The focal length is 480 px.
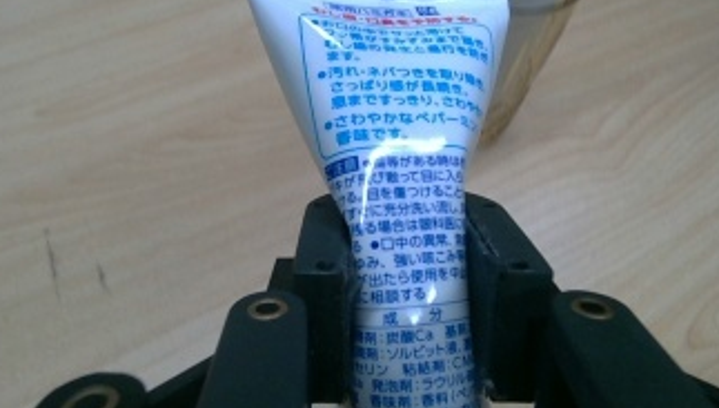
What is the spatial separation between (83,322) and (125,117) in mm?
123

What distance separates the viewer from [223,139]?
0.919 feet

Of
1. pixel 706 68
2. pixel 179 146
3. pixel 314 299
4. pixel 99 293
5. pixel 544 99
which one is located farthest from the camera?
pixel 706 68

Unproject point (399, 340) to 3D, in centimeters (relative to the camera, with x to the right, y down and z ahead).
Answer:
(0.7, 2.3, 8.2)

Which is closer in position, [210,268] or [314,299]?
[314,299]

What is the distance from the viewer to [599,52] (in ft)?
1.102

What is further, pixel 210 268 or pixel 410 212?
pixel 210 268

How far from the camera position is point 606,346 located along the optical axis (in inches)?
2.51

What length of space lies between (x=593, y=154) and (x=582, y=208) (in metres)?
0.040

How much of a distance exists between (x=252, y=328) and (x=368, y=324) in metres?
0.024

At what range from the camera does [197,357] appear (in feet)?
0.720

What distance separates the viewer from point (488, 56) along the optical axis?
0.099m

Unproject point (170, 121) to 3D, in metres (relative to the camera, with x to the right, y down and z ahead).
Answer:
(-0.112, -0.049, 0.283)

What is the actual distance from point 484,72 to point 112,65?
28.0 centimetres

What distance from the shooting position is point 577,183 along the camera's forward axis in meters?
0.281

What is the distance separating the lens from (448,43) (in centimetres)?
9.6

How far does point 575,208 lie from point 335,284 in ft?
0.767

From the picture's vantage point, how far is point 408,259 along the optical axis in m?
0.085

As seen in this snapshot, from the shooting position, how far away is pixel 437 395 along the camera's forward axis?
0.081 m

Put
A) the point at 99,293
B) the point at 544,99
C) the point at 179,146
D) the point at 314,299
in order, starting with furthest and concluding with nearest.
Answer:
the point at 544,99 → the point at 179,146 → the point at 99,293 → the point at 314,299

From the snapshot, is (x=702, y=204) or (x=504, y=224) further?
(x=702, y=204)

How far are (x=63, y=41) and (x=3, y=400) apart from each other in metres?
0.221

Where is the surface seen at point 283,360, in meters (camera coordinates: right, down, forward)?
(-0.010, 0.020, 0.061)
